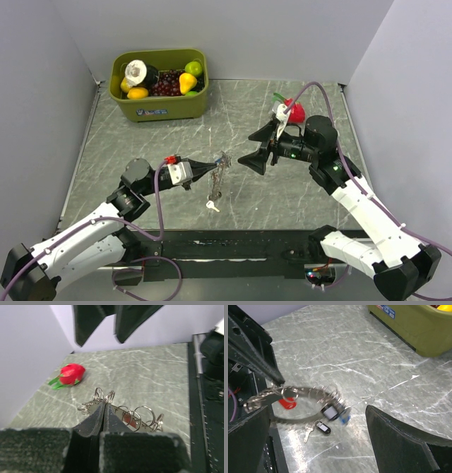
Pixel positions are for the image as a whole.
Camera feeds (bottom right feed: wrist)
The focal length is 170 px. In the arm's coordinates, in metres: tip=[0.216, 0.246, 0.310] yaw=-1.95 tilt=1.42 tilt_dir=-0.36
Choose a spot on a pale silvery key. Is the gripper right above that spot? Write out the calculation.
Pale silvery key: at (307, 433)
Spot straight below the gripper: (342, 459)
Gap right in the picture ≈ -0.092 m
Gap up in the picture ≈ 0.068 m
Picture right, in the arm's axes = (cos(yaw), sin(yaw)) = (cos(-1.95), sin(-1.95)) = (-0.370, -0.929)
Picture up, in the arm's axes = (-sin(yaw), cos(yaw)) = (0.929, -0.370)
Move = gap right × picture right + gap up × picture up = -0.092 × (-0.370, -0.929) + 0.068 × (0.929, -0.370) = (0.097, 0.060) m
New position = tip + move = (0.216, 0.246) + (0.097, 0.060) = (0.313, 0.306) m
Distance to move = √(0.097² + 0.060²) = 0.114 m
Lined up (within 0.02 m)? 0.114 ≥ 0.02, so no
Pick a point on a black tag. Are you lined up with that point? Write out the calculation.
Black tag: at (323, 427)
Spot straight below the gripper: (342, 459)
Gap right in the picture ≈ -0.046 m
Gap up in the picture ≈ 0.078 m
Picture right, in the arm's axes = (cos(yaw), sin(yaw)) = (cos(-1.95), sin(-1.95)) = (-0.370, -0.929)
Picture up, in the arm's axes = (-sin(yaw), cos(yaw)) = (0.929, -0.370)
Move = gap right × picture right + gap up × picture up = -0.046 × (-0.370, -0.929) + 0.078 × (0.929, -0.370) = (0.089, 0.014) m
New position = tip + move = (0.216, 0.246) + (0.089, 0.014) = (0.305, 0.260) m
Distance to move = √(0.089² + 0.014²) = 0.090 m
Lined up (within 0.02 m)? 0.090 ≥ 0.02, so no
